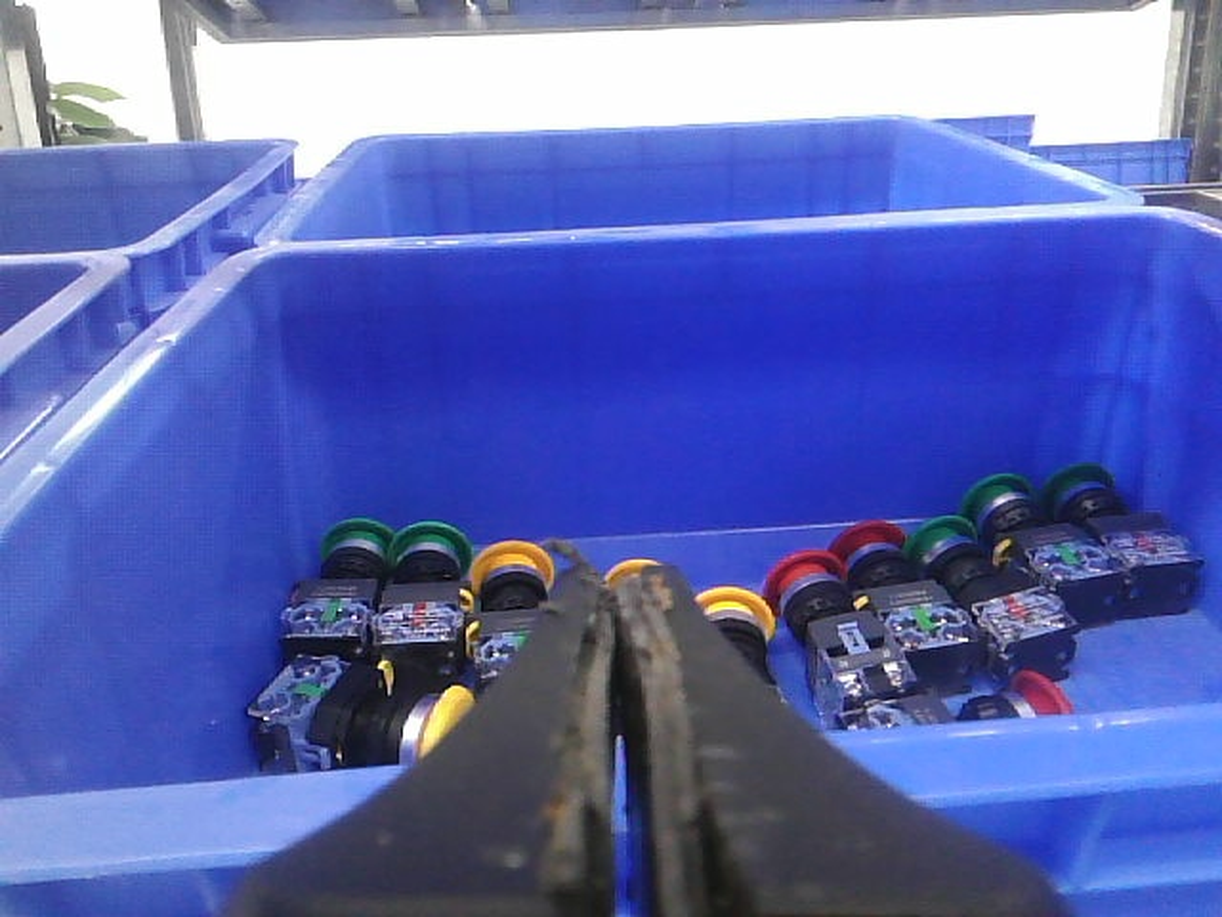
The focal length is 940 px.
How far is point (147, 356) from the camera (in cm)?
29.5
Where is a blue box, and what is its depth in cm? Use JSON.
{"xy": [62, 205], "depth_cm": 67.2}
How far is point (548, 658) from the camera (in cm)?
8.8
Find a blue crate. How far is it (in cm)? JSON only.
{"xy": [711, 172], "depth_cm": 68.6}
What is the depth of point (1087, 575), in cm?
40.2
